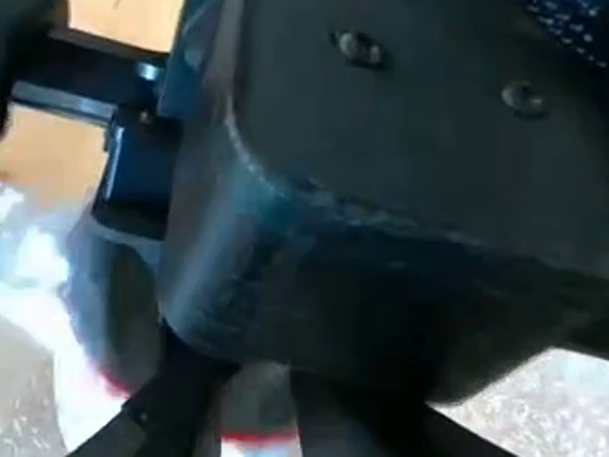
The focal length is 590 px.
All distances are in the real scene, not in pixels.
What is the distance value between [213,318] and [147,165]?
0.07 m

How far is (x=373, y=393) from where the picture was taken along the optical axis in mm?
80

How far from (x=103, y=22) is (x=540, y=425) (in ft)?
0.99

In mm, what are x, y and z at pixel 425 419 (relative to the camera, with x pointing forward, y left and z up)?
(75, -14, -23)

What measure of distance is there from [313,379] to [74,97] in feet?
0.25

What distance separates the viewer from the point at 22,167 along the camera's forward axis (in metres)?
0.27

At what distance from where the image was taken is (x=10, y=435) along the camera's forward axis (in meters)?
0.20

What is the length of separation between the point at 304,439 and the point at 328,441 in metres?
0.01

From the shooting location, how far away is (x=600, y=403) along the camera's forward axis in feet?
0.94

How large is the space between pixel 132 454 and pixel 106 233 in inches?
2.79

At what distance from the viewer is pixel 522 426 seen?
267 millimetres

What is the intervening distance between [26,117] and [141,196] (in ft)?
0.62

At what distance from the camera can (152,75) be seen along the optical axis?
126mm

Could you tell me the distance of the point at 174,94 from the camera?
0.399 feet

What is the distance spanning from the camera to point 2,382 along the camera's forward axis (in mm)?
212

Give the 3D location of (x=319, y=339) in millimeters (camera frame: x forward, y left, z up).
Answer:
(67, -1, -12)

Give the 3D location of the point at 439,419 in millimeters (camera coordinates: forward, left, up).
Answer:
(74, -16, -23)

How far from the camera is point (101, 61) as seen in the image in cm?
12.4
